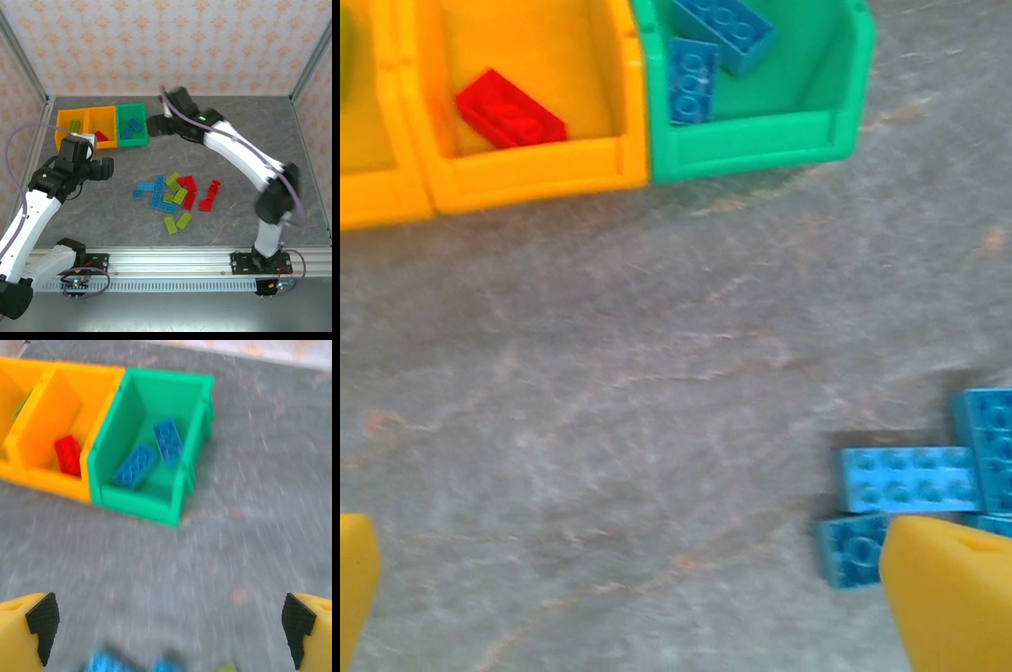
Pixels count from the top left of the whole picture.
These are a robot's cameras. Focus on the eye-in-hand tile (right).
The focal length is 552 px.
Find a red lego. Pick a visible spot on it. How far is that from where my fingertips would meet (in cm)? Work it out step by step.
Where the fingertips would meet: at (629, 540), depth ≈ 9.4 cm
Red lego: at (508, 110), depth ≈ 32.8 cm
Ahead = object depth - fingertip depth = 32.8 - 9.4 = 23.4 cm
Right of the fingertips ≈ -6.9 cm
Down from the fingertips ≈ -17.1 cm
Distance = sqrt(ahead^2 + right^2 + down^2) = sqrt(23.4^2 + (-6.9)^2 + (-17.1)^2) = 29.8 cm
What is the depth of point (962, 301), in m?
0.325
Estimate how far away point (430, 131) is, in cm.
27.8
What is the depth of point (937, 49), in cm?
37.7
